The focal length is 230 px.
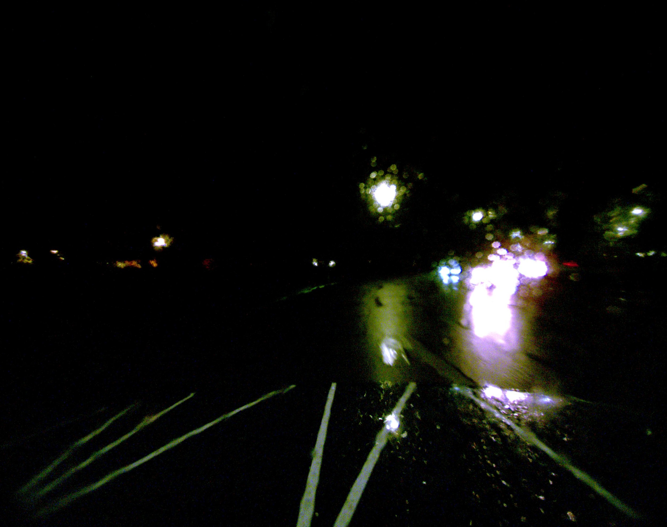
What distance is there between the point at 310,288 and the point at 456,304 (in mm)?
8870

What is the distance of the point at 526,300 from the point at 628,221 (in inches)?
583

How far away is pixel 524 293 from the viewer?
11.8 meters

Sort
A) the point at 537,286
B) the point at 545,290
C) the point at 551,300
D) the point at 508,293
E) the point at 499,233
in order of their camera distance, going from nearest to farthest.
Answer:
the point at 551,300 → the point at 508,293 → the point at 545,290 → the point at 537,286 → the point at 499,233

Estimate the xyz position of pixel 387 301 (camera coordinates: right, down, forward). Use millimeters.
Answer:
(2340, 1555, 10427)

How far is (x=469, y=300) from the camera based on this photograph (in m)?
9.92

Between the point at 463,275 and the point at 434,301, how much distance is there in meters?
22.5

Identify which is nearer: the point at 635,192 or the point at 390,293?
the point at 390,293

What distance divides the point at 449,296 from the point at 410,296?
5.95 ft

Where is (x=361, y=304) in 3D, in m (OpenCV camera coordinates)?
(1.11, 1.60, 9.80)

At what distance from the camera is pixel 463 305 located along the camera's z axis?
8950 millimetres

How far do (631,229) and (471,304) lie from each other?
1739 centimetres

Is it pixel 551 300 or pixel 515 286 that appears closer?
pixel 551 300

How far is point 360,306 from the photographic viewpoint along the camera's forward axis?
30.4 ft

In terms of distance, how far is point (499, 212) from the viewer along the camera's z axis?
68.2ft

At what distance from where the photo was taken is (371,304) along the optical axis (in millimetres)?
9600

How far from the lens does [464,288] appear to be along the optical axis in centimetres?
1446

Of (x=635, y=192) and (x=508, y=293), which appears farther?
(x=635, y=192)

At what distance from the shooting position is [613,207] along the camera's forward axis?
17.0 m

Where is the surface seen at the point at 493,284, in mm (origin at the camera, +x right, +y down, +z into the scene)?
(10949, 1293, 16126)

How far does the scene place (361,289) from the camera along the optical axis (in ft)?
51.4

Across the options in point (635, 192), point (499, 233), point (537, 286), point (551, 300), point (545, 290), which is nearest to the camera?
point (551, 300)

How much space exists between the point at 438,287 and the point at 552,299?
6507 mm
